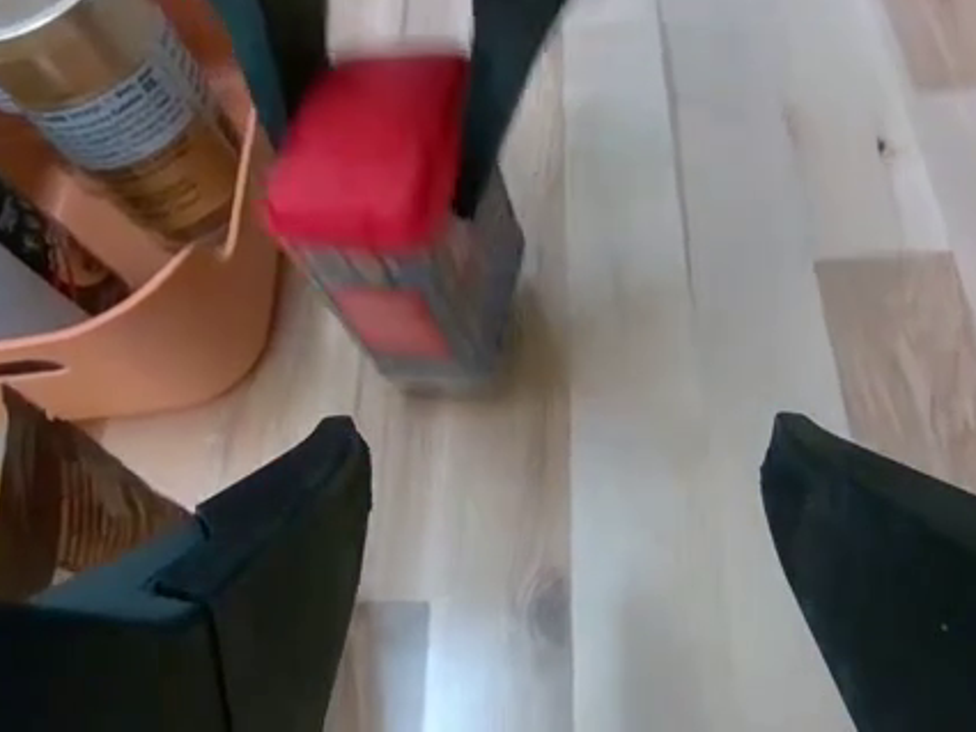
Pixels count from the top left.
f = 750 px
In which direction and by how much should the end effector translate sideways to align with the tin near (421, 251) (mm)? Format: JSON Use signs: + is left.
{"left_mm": 28}
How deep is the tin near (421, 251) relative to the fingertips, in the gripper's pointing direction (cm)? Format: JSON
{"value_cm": 7.8}
